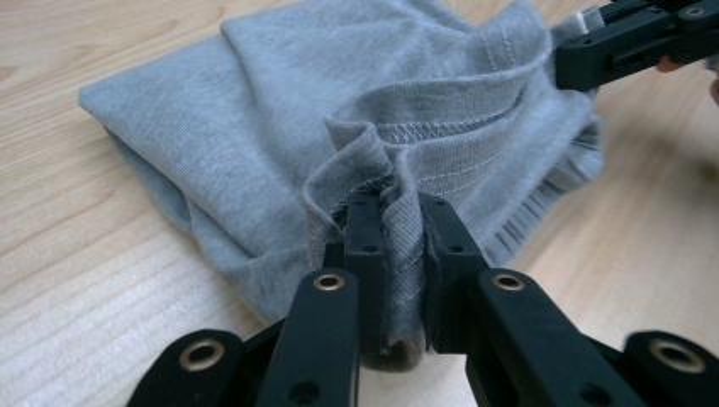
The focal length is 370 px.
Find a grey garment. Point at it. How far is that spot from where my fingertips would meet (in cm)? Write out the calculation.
Where the fingertips would meet: at (390, 228), depth ≈ 11.4 cm
Grey garment: at (402, 138), depth ≈ 11.0 cm
Forward = object depth - fingertip depth = 11.0 - 11.4 = -0.4 cm
Right of the fingertips ≈ 0.3 cm
Down from the fingertips ≈ -2.7 cm
Total distance = √(forward² + right² + down²) = √((-0.4)² + 0.3² + (-2.7)²) = 2.7 cm
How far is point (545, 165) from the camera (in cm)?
14.8
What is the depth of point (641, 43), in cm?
15.1
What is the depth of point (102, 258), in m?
0.137
